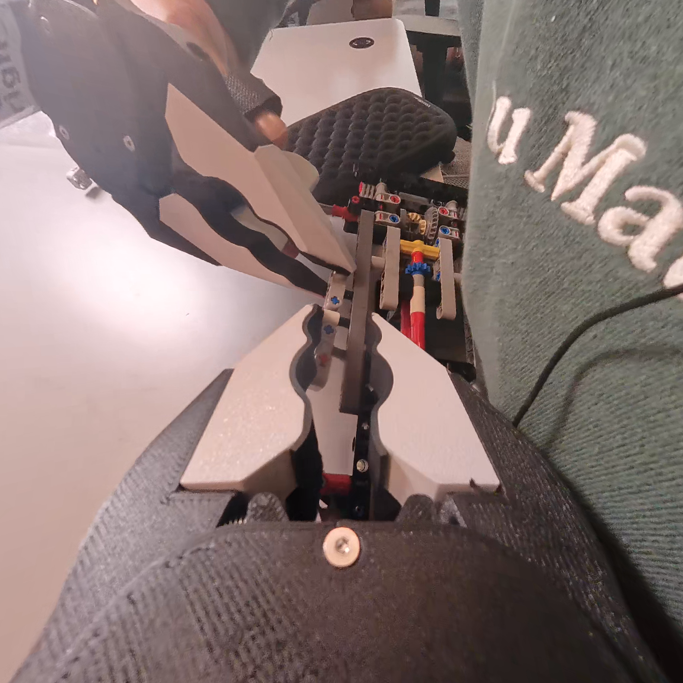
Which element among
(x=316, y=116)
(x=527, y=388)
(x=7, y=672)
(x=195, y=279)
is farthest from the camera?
(x=316, y=116)

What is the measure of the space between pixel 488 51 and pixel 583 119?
5.0cm

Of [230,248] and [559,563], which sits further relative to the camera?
[230,248]

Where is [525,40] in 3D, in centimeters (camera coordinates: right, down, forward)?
(5.2, -8.5, 8.5)

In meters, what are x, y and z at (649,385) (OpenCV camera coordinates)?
(0.065, 0.009, 0.062)

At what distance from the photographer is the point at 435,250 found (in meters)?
0.169

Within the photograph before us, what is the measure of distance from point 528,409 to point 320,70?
0.485 metres

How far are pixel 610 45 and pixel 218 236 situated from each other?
0.499 feet

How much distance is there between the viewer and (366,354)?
143 millimetres

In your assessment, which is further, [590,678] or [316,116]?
[316,116]

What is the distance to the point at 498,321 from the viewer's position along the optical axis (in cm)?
11.2

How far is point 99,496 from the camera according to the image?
0.174m

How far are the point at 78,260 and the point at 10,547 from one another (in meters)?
0.212

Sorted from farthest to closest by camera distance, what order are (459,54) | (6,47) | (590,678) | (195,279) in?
1. (459,54)
2. (195,279)
3. (6,47)
4. (590,678)

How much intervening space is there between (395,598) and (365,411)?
9.1cm

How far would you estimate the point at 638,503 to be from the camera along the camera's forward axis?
0.062m

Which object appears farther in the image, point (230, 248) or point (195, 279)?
point (195, 279)

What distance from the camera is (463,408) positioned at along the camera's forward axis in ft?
0.267

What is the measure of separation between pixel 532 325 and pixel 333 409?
12.5 cm

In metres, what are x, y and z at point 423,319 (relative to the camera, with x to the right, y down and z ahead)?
(0.042, -0.011, 0.154)

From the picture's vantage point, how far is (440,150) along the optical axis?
0.284 metres

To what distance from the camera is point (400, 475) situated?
0.068m

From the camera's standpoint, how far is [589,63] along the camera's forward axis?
0.232ft
